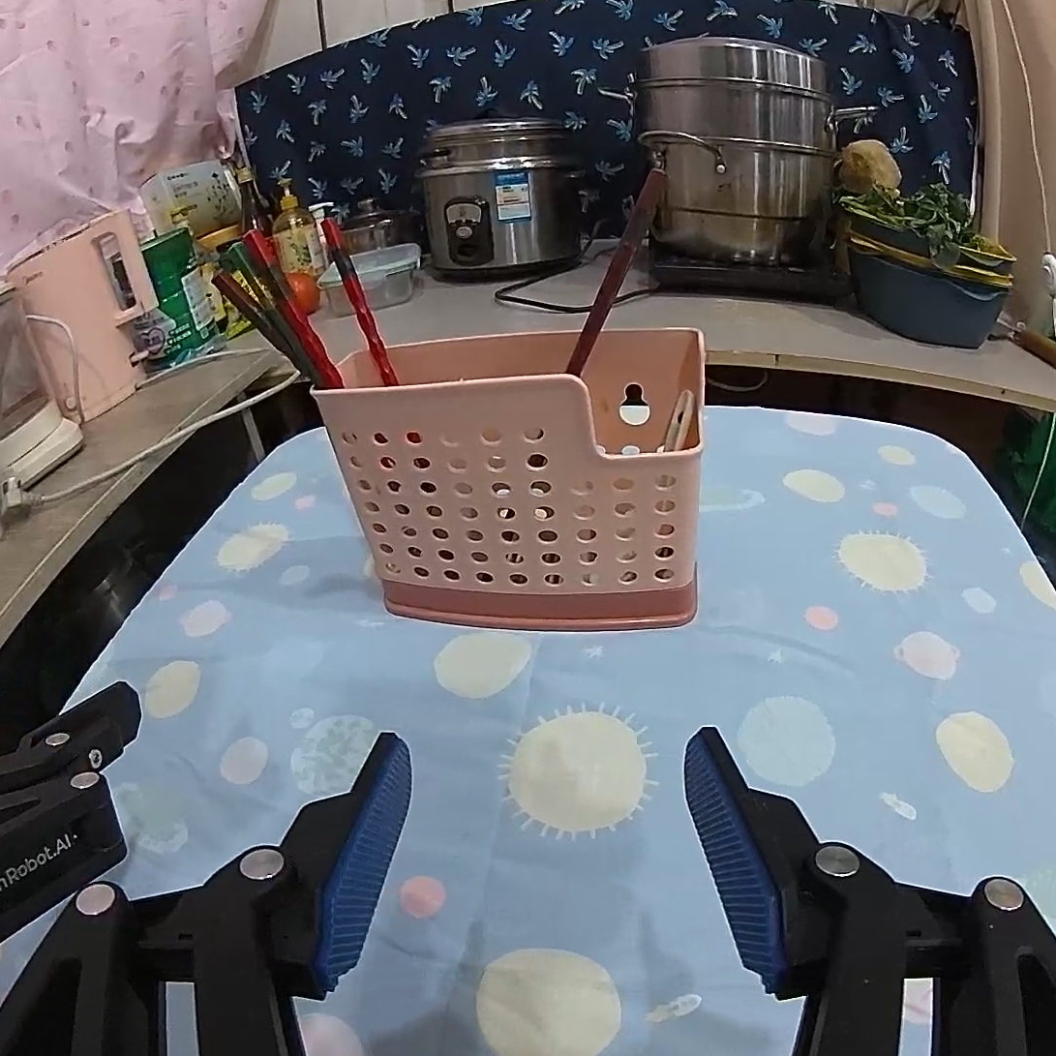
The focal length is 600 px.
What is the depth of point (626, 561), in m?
0.30
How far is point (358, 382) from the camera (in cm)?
30.7
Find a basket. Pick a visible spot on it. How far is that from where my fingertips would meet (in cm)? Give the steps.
Where the fingertips would meet: at (553, 763), depth ~ 12.9 cm
Basket: at (515, 488), depth ~ 27.7 cm
Forward = object depth - fingertip depth = 27.7 - 12.9 = 14.8 cm
Right of the fingertips ~ -1.6 cm
Down from the fingertips ~ -8.7 cm
Total distance = sqrt(forward**2 + right**2 + down**2) = sqrt(14.8**2 + (-1.6)**2 + (-8.7)**2) = 17.2 cm
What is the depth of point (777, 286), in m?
0.67
